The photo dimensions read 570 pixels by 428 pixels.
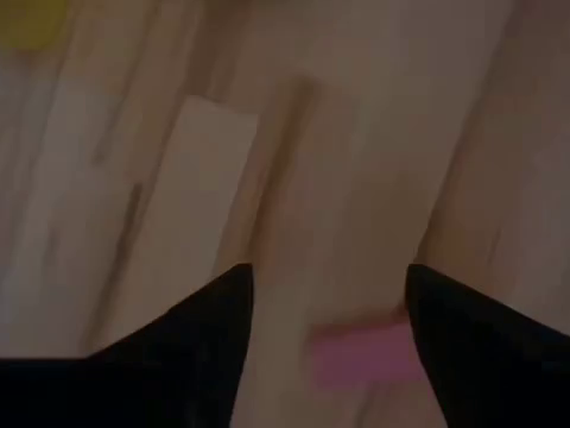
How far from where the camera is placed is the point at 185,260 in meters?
0.208

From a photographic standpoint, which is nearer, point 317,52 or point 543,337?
point 543,337

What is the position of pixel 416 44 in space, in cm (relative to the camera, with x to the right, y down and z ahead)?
(6.4, -8.3, 18.6)

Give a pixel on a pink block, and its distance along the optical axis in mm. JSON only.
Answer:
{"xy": [360, 352], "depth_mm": 193}

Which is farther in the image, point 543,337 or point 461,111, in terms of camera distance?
point 461,111

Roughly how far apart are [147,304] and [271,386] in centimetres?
8.0

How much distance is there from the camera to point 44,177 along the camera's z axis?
0.220 m

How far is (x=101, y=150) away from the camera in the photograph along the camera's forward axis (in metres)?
0.214

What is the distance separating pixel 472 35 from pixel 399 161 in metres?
0.069

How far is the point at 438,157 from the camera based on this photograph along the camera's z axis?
186 mm

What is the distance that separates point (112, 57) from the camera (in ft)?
0.696

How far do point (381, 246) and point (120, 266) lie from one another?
0.464 ft

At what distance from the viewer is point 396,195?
0.189 m

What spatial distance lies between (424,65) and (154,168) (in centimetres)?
14.8

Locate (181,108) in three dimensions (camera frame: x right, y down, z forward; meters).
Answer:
(-0.055, -0.056, 0.206)

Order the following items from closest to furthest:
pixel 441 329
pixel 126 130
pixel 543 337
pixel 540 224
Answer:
pixel 543 337 → pixel 441 329 → pixel 540 224 → pixel 126 130

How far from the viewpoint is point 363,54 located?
19.0cm

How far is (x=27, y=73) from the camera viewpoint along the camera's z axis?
0.221 meters
